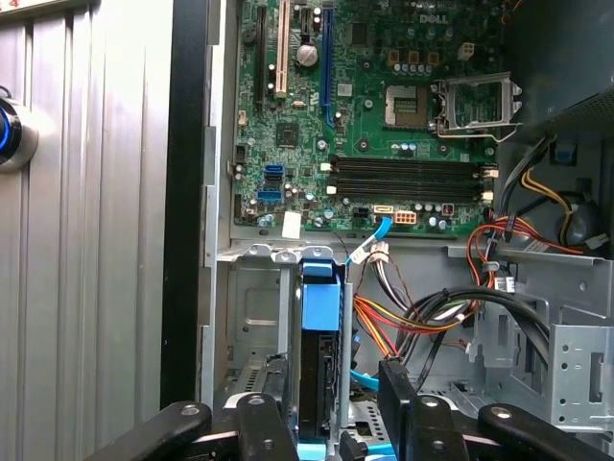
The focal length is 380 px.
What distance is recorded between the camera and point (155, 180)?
1.228 feet

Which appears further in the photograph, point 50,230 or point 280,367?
point 50,230

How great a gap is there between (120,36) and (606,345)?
1.533 ft

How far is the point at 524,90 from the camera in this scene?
1.067 ft

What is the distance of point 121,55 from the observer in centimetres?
37.3

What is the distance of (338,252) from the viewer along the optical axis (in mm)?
372

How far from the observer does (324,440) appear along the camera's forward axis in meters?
0.221

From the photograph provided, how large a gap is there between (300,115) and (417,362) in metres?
0.263

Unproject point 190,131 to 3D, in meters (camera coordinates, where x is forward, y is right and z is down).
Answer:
(0.199, -0.061, -0.055)

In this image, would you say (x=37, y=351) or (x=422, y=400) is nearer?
(x=422, y=400)

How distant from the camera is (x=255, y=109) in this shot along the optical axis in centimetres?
35.6

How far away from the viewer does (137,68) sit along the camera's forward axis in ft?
1.223

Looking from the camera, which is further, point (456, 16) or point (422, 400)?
point (456, 16)

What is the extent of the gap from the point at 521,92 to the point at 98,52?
40.2 centimetres

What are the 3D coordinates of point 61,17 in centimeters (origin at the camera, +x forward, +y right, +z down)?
(37.4, -24.4, -21.6)

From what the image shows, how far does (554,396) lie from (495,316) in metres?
0.107

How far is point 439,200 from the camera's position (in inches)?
13.84

